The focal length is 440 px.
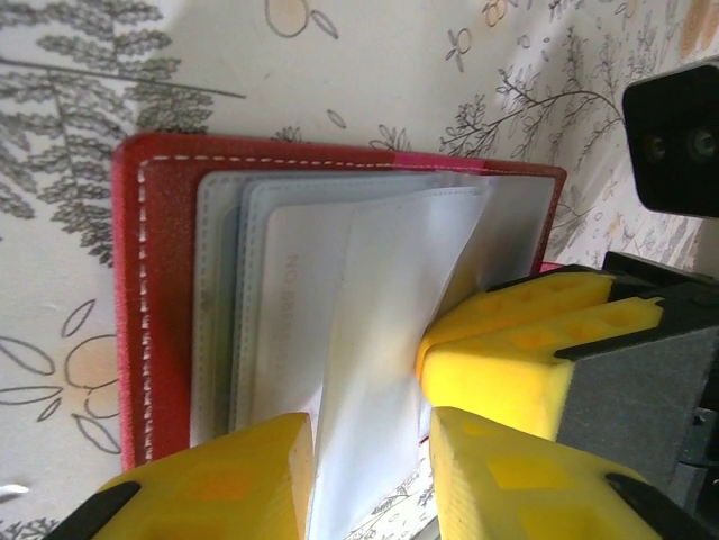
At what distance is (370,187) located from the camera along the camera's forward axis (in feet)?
0.318

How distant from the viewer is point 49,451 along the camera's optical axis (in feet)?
0.237

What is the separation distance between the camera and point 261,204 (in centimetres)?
7.8

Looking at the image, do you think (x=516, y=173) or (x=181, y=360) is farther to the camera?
(x=516, y=173)

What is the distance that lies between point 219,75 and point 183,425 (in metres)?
0.065

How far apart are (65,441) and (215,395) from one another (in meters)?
0.025

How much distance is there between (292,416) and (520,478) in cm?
4.3

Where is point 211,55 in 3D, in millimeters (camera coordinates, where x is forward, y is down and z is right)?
(68, -34, -24)

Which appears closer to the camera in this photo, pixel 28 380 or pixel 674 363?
pixel 28 380

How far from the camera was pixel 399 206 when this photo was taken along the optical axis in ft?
0.348

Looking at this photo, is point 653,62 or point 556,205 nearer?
point 556,205

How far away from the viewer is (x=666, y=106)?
12.4 centimetres

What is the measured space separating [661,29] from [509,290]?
0.155 metres

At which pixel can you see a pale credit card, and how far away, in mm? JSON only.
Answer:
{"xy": [294, 297], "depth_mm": 91}

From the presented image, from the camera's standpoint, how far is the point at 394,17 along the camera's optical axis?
0.090 meters

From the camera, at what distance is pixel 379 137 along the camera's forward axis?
0.326ft

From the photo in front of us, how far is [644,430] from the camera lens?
10.3 centimetres

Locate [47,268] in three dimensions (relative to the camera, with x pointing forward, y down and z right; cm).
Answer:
(6.3, 0.0, -4.6)
